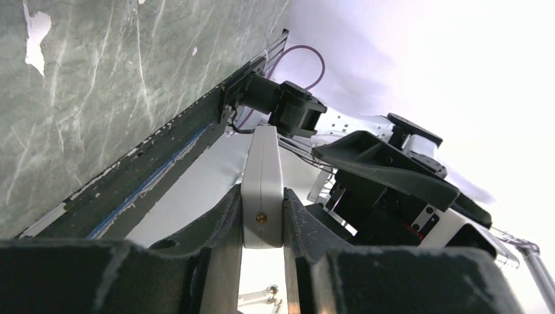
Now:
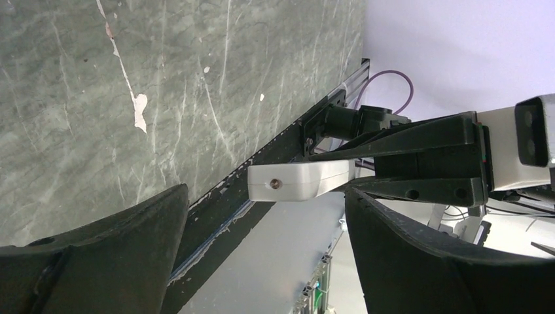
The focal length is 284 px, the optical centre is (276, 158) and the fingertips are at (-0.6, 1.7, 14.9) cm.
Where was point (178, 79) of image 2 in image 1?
[103, 4]
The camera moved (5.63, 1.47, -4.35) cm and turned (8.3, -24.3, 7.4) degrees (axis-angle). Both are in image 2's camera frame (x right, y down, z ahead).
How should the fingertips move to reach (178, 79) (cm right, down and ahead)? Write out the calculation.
Same point in image 1: (103, 4)
Lens distortion: small
Without the rotation = (103, 4) rotated by (-8.3, 24.3, -7.4) degrees = (234, 83)
Disparity in x = 234 - 178 = 56 px
Pixels from centre = 234 - 276 = -42 px
Depth = (focal length * move right - pixels from centre * move ahead) / disparity = (284 * 5.63 - (-42) * (-4.35)) / 56 = (1598.92 - 182.7) / 56 = 1416.22 / 56 = 25.3 cm
Right of the camera ~ -8.9 cm
Down from the camera ~ -7.2 cm
Offset = (right, down, depth) - fingertips = (-8.9, -7.2, 25.3) - (-0.6, 1.7, 14.9) = (-8.3, -8.9, 10.4) cm
Between the fingers? no
